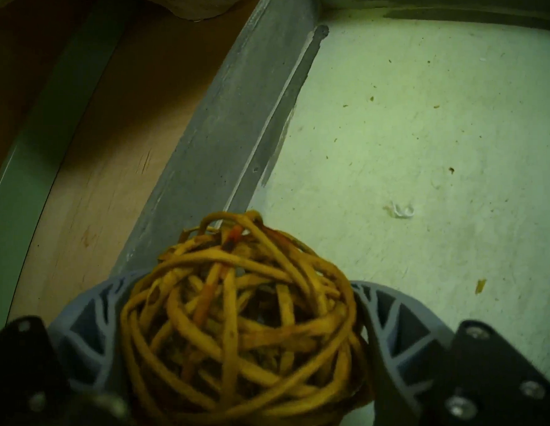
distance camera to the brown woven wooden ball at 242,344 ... 7 cm
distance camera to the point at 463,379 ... 6 cm
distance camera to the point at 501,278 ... 11 cm
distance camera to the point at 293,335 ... 7 cm
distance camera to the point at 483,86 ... 13 cm
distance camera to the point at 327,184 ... 15 cm
